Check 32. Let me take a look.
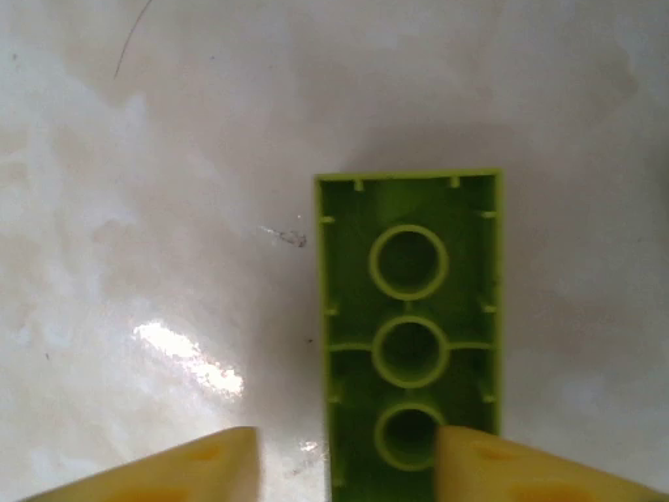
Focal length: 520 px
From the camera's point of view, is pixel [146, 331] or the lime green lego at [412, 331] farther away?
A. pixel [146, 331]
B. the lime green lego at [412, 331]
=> A
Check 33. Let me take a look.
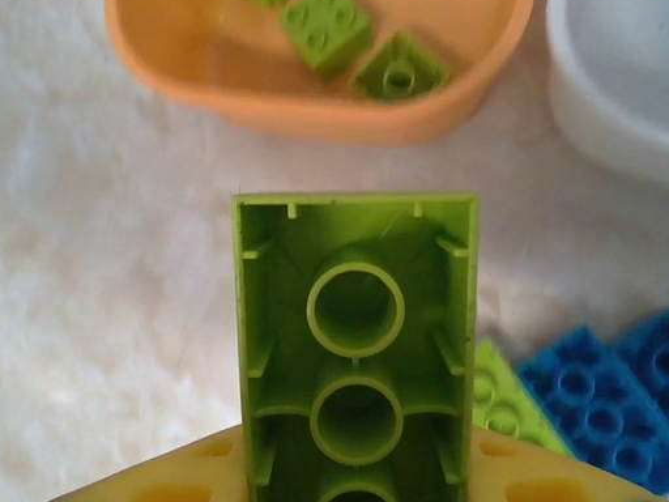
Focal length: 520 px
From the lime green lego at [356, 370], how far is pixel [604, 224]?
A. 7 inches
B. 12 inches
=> A
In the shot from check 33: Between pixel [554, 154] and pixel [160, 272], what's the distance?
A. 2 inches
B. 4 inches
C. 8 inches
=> C
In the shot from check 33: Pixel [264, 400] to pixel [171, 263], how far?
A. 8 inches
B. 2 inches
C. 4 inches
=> A
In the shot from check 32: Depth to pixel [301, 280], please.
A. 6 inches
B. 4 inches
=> B
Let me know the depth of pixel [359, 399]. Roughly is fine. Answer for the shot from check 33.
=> 3 inches
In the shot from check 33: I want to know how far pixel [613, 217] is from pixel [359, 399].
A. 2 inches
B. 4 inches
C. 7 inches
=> C
